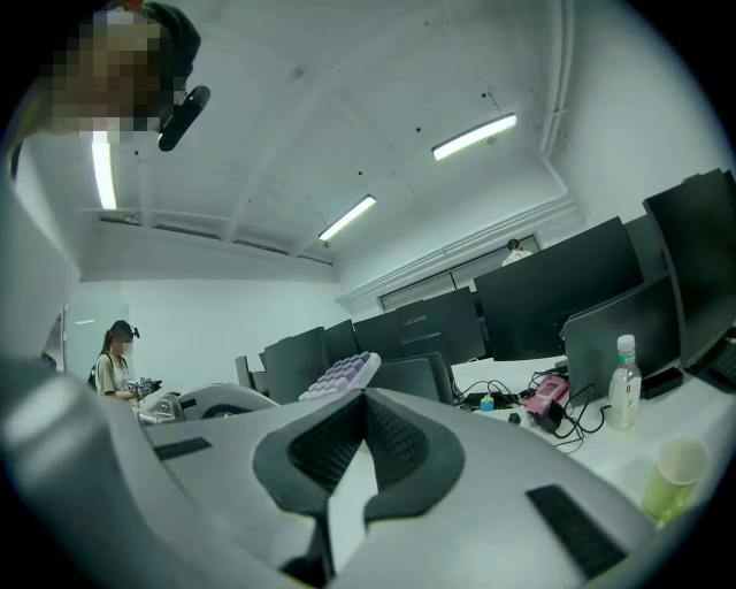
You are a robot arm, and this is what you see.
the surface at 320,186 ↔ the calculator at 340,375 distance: 10.2 ft
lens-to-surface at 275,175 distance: 6.8 ft
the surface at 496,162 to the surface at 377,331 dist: 12.3 ft
